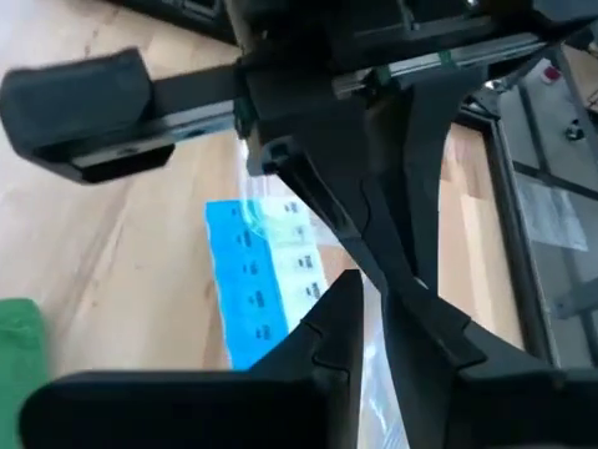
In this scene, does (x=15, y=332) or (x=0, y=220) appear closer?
(x=15, y=332)

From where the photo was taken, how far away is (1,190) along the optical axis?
340 mm

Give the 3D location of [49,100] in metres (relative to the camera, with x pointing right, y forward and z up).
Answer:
(-0.058, 0.098, 0.029)

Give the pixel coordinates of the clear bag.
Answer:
(371, 343)

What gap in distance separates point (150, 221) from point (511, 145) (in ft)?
6.805

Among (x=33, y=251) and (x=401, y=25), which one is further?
(x=33, y=251)

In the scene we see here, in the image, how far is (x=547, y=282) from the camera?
1586 mm

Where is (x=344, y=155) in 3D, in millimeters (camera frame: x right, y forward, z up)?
(14, 119, 20)

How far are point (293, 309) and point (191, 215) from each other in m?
0.131

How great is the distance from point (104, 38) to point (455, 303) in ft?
1.544

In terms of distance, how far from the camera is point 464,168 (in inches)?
20.50

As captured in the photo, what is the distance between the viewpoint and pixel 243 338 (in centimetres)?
30.2

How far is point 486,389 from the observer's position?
0.161 ft

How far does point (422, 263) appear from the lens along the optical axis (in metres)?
0.129

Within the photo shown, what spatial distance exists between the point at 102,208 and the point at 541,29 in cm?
33.9

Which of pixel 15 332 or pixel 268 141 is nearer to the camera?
pixel 268 141

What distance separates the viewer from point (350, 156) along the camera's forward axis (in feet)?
0.392

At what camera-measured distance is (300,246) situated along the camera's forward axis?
35.4 centimetres
